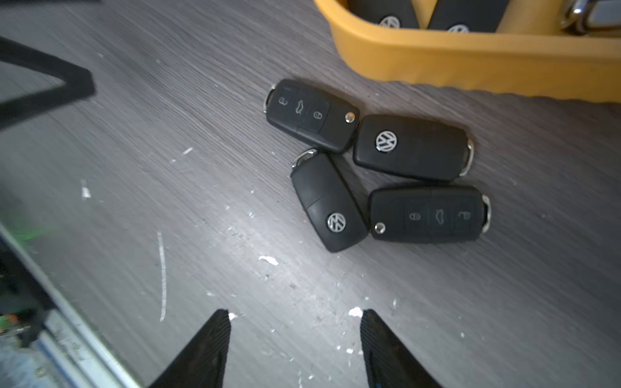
Compared with panning right, does panning the camera left carry more or less chance of the storage box at [527, 59] blocking the middle of the view? less
Which vertical edge of the picture, right or left, is nearest to the storage box at [527, 59]? right
